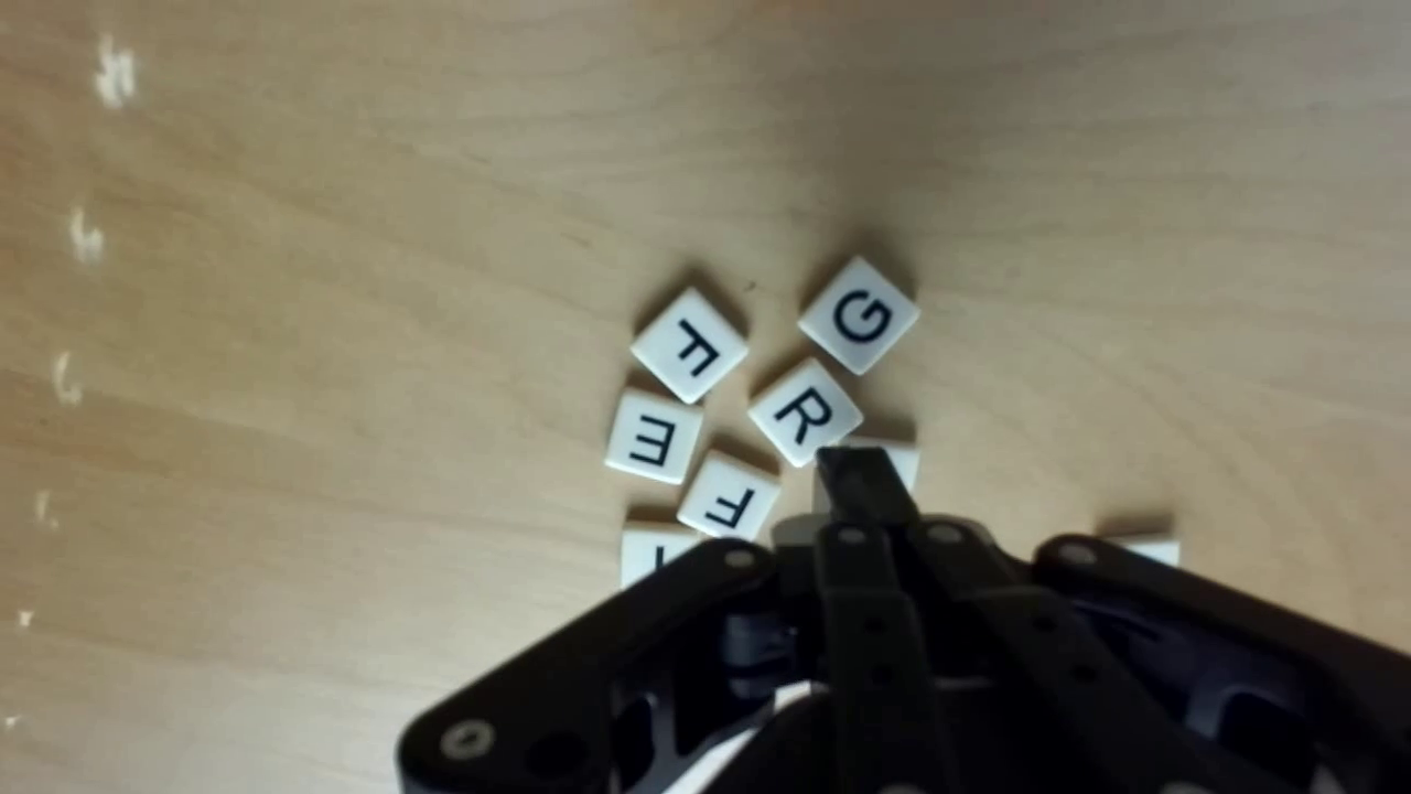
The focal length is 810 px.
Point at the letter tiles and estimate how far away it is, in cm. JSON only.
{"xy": [655, 436], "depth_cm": 17.7}
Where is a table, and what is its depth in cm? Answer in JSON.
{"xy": [330, 441], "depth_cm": 18.5}
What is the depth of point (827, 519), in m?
0.14
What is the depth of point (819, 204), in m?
0.16
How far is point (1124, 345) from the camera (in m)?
0.17
